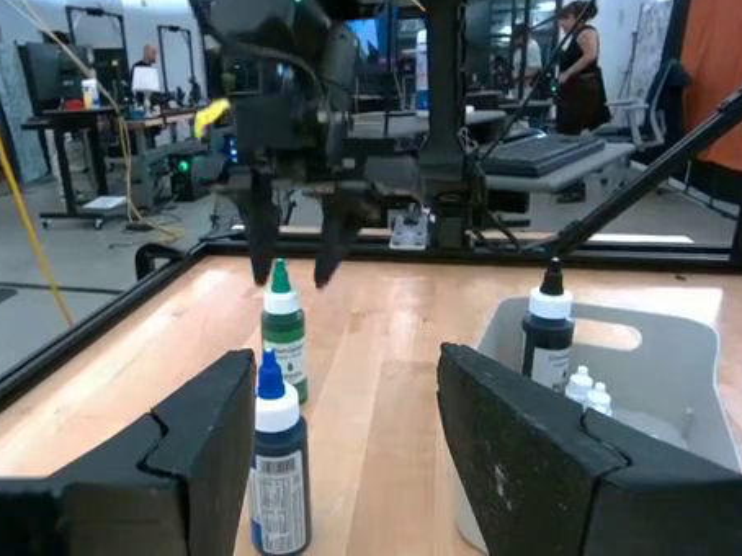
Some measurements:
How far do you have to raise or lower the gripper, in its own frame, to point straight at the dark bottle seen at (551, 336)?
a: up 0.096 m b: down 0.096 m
b
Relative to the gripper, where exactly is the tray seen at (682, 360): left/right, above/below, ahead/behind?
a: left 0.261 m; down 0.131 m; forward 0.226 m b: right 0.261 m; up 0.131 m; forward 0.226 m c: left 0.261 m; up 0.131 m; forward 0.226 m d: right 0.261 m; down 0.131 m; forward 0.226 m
d
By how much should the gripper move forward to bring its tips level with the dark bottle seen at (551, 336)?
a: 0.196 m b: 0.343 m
a
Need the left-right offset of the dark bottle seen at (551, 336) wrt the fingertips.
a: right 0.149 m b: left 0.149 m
a
